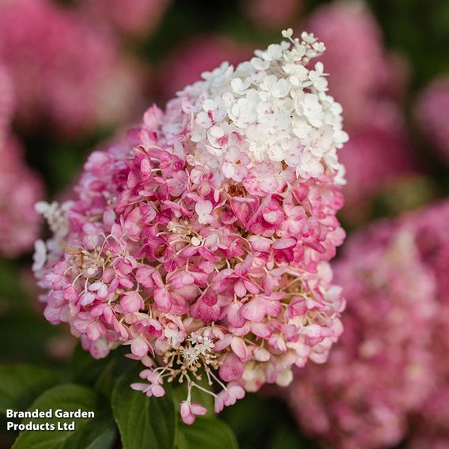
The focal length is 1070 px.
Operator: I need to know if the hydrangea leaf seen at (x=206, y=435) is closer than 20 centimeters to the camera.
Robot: no
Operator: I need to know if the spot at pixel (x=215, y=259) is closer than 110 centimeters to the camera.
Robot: yes
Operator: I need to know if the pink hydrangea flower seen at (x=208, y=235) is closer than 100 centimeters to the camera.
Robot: yes
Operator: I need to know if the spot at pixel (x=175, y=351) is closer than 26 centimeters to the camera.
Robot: no
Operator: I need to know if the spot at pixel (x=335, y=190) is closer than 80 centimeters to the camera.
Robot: yes
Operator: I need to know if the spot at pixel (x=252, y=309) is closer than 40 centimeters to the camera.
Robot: no
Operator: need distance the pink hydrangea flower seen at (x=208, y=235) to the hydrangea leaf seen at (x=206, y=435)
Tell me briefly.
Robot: Looks like 13.1 centimeters.
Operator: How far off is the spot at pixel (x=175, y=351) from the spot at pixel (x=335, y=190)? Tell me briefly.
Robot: Close to 12.2 centimeters.
